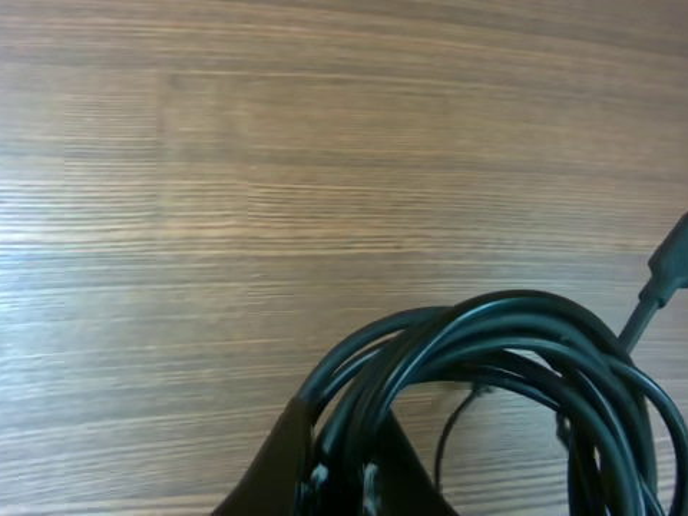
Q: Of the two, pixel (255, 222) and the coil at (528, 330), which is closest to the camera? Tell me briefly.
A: The coil at (528, 330), it seems.
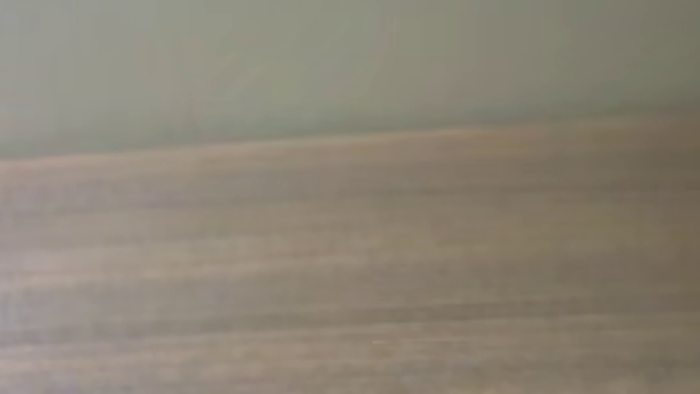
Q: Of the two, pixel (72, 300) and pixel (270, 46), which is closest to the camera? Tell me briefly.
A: Pixel (72, 300), it seems.
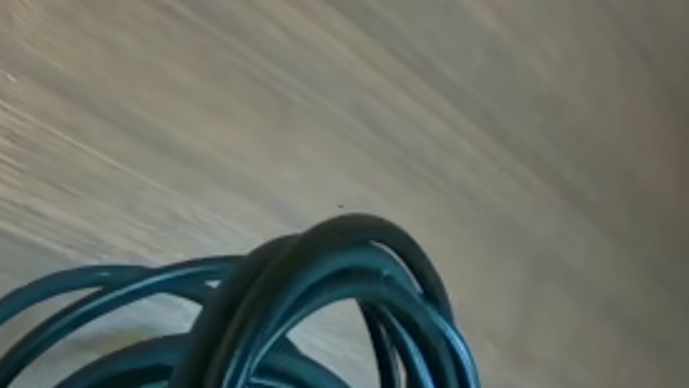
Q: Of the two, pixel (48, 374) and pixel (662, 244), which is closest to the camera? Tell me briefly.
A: Pixel (48, 374), it seems.
